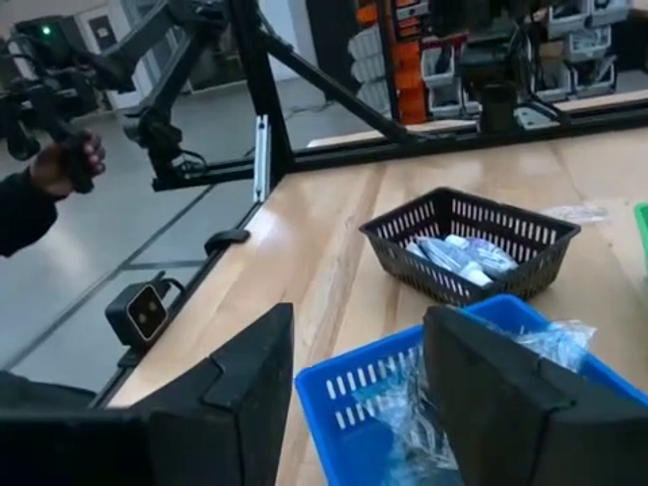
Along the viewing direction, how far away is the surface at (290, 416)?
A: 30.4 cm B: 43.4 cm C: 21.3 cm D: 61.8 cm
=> A
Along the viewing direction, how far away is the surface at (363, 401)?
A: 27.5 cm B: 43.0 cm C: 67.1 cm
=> A
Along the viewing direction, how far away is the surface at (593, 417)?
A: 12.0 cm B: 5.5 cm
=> B
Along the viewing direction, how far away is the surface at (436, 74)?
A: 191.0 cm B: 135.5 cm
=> A
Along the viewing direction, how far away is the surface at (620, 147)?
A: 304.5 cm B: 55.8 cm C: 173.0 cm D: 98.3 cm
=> B
